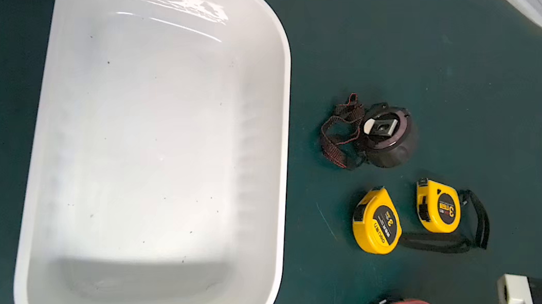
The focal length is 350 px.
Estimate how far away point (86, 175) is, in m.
0.254
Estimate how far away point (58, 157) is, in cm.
23.8
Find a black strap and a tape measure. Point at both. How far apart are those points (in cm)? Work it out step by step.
Black strap: at (445, 243), depth: about 42.8 cm
Tape measure: at (376, 226), depth: about 35.0 cm
Gap across the image: about 11.5 cm
Depth gap = 42.8 - 35.0 = 7.8 cm
Distance = sqrt(gap across the image^2 + depth gap^2) = sqrt(11.5^2 + 7.8^2) = 13.9 cm
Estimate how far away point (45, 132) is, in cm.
19.3
